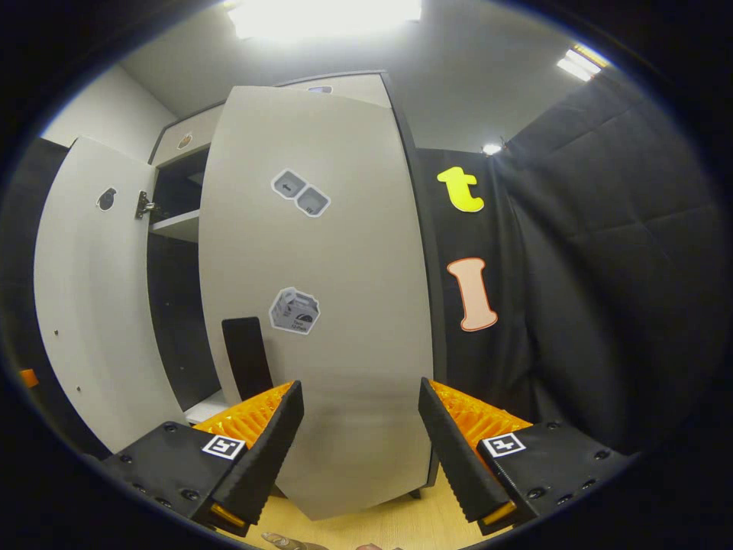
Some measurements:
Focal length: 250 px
What's the depth of the spot at pixel (458, 158) in this frame?
1. 0.490 m 2. 1.017 m
2.
Using depth, how far is the spot at pixel (458, 158) from the spot at pixel (437, 341)?
1. 4.189 m 2. 1.109 m 3. 2.155 m
2.
how far is the spot at pixel (450, 250) from the spot at pixel (543, 329) in real life
1. 0.525 m 2. 0.110 m 3. 0.240 m 4. 1.144 m
1.
am i right that the spot at pixel (450, 250) is further from camera than the spot at pixel (258, 302)
1. No 2. Yes
2.
Depth-wise, which is further back, the spot at pixel (437, 341) or the spot at pixel (543, 329)?
1. the spot at pixel (437, 341) 2. the spot at pixel (543, 329)
2.
